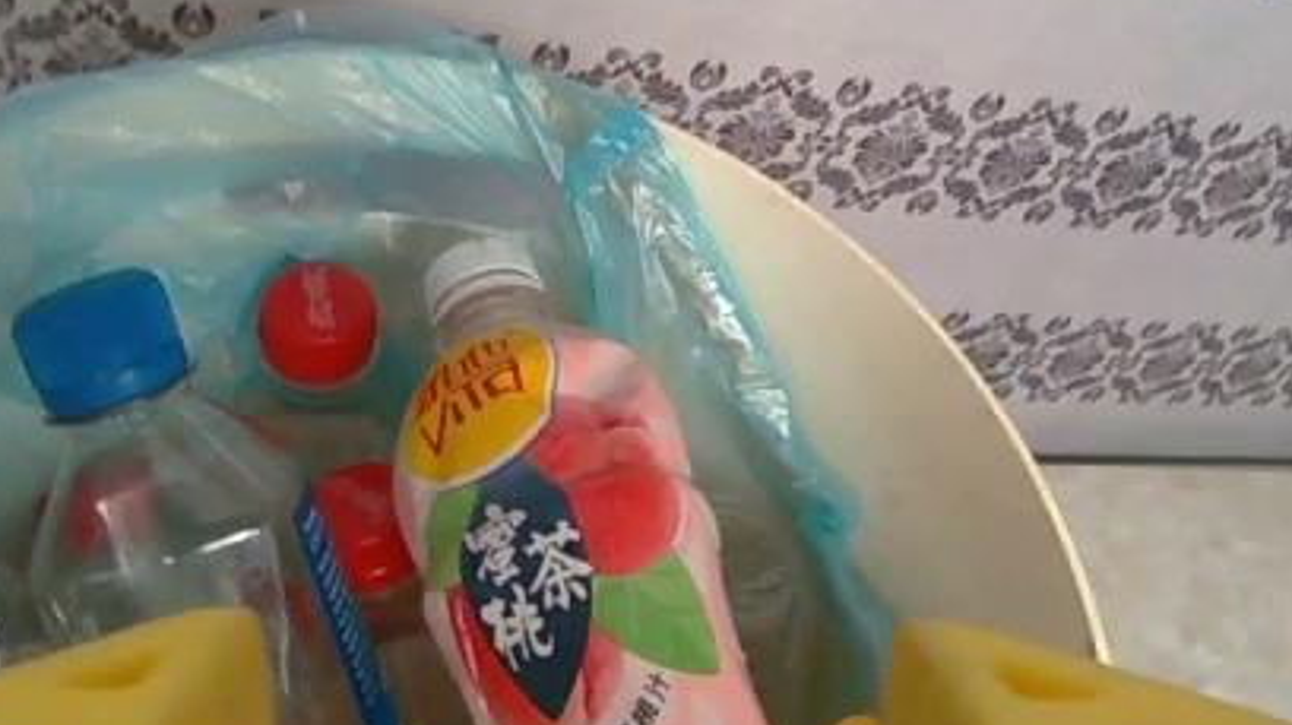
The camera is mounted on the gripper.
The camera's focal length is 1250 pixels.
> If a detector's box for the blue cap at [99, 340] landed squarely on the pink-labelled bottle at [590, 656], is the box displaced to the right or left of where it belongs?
right
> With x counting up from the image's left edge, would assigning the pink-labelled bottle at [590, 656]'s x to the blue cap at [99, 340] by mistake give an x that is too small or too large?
too large
